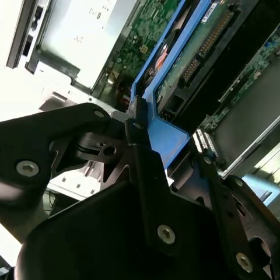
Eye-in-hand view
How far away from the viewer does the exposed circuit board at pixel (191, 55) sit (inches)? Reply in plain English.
The exposed circuit board at pixel (191, 55) lies at roughly 5in from the camera.
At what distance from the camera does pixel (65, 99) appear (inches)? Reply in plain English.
From the viewpoint of this photo, pixel (65, 99) is 17in away.
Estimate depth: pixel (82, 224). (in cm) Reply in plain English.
Pixel (82, 224) has a depth from the camera of 6cm.
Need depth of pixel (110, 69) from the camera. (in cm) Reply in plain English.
The distance from the camera to pixel (110, 69) is 42cm.
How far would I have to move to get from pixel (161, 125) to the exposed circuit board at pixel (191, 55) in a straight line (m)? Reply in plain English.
Straight-line distance, pixel (161, 125) to the exposed circuit board at pixel (191, 55): 0.04m.
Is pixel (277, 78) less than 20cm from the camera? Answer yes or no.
no
